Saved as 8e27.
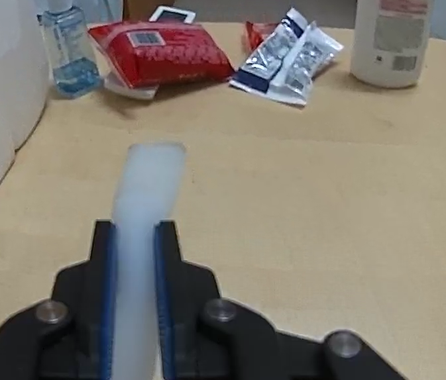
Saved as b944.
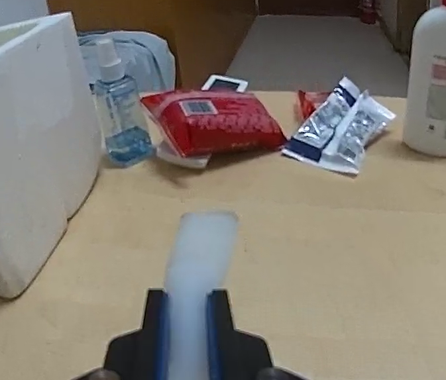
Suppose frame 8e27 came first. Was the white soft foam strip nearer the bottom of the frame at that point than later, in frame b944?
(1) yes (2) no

2

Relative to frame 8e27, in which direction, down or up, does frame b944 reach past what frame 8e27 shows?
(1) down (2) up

2

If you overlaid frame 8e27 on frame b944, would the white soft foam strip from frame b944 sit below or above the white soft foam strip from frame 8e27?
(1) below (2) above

1

